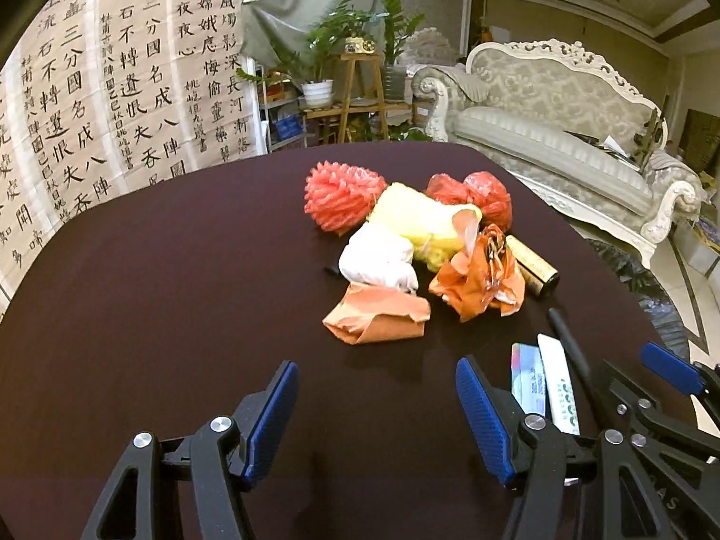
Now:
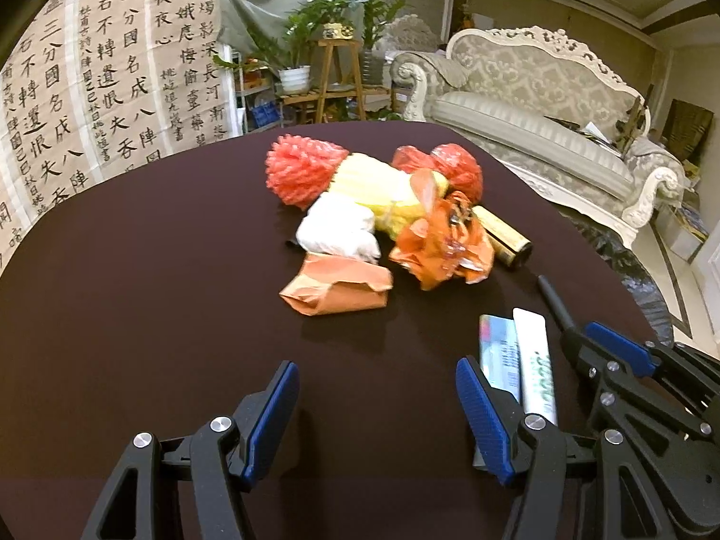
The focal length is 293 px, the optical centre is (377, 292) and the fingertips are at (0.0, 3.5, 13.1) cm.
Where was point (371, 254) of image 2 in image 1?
[411, 285]
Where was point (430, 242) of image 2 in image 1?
[471, 280]
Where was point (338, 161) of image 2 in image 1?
[376, 190]
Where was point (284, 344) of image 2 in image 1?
[322, 368]
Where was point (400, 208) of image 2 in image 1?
[439, 240]
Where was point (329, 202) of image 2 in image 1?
[370, 233]
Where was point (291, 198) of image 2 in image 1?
[330, 225]
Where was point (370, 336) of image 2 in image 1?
[407, 363]
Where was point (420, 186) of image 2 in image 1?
[463, 225]
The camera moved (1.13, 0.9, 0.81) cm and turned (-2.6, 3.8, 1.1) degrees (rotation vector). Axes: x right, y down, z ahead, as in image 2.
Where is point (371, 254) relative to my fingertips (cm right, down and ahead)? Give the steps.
Same point in image 1: (411, 285)
Lens distortion: small
Without the rotation = (411, 285) rotated by (2.6, -3.8, -1.1) degrees = (391, 271)
Disparity in x = 391 - 371 = 20 px
Pixels from centre = 391 - 377 = 14 px
Depth = (focal length × move right - pixels from centre × move ahead) / disparity = (293 × 1.13 - 14 × 0.81) / 20 = (331.09 - 11.34) / 20 = 319.75 / 20 = 16.0 cm
Right of the camera = (x - centre x) × depth / focal length = (371 - 377) × 16.0 / 293 = -0.3 cm
Down from the camera = (y - centre y) × depth / focal length = (254 - 292) × 16.0 / 293 = -2.1 cm
Offset = (right, down, depth) - fingertips = (-0.3, -2.1, 16.0) - (0.0, 3.5, 13.1) = (-0.3, -5.6, 2.9) cm
If I closed now, would that point be between the fingertips? no
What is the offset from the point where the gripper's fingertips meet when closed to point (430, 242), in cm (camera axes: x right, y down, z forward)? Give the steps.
Same point in image 1: (471, 280)
Lens distortion: small
Without the rotation = (471, 280) rotated by (2.6, -3.8, -1.1) degrees = (450, 265)
Disparity in y = 265 - 242 = 23 px
Pixels from centre = 265 - 292 = -27 px
Depth = (focal length × move down - pixels from centre × move ahead) / disparity = (293 × 0.9 - (-27) × 0.81) / 23 = (263.7 - (-21.87)) / 23 = 285.57 / 23 = 12.4 cm
Right of the camera = (x - centre x) × depth / focal length = (430 - 377) × 12.4 / 293 = 2.2 cm
Down from the camera = (y - centre y) × depth / focal length = (242 - 292) × 12.4 / 293 = -2.1 cm
Offset = (right, down, depth) - fingertips = (2.2, -2.1, 12.4) - (0.0, 3.5, 13.1) = (2.2, -5.6, -0.7) cm
If I closed now, would that point be between the fingertips? no
